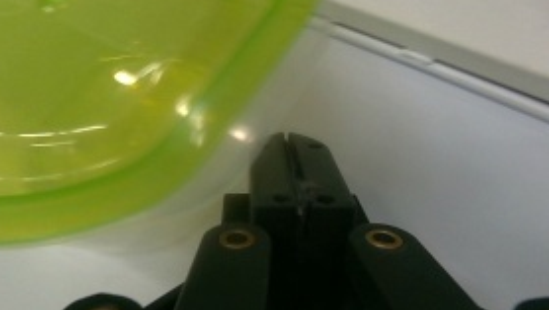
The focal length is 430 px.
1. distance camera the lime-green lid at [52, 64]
The range from the camera to the lime-green lid at [52, 64] is 14.6 cm.
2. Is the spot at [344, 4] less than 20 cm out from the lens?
yes
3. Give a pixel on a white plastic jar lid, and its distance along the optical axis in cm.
I can't answer that: there isn't a white plastic jar lid in the photo.
